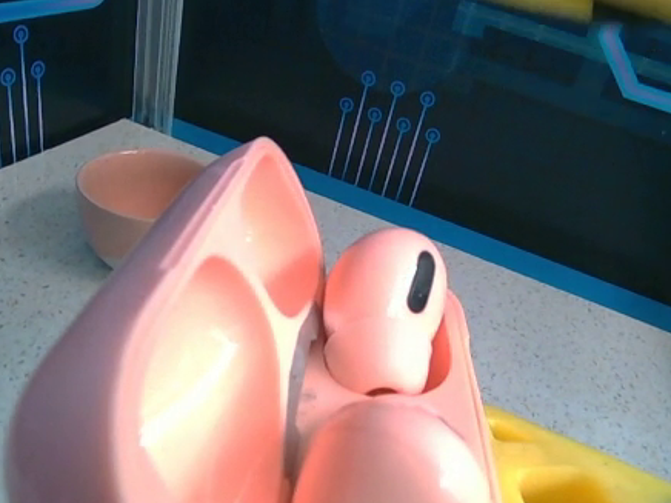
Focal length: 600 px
Report the depth value at the spot at <120, 136>.
Answer: about 28.3 inches
Depth reading at the spot at <653, 385>?
Answer: about 21.2 inches
the depth at the spot at <442, 233>?
Answer: about 28.0 inches
As seen in the photo, which lies farther from the camera: the spot at <310, 293> or the spot at <619, 163>?
Answer: the spot at <619, 163>
What's the depth of the spot at <447, 360> in this frame?
Answer: about 2.9 inches
Using depth, how far is the spot at <653, 385> from the spot at <447, 360>?
Answer: about 21.7 inches
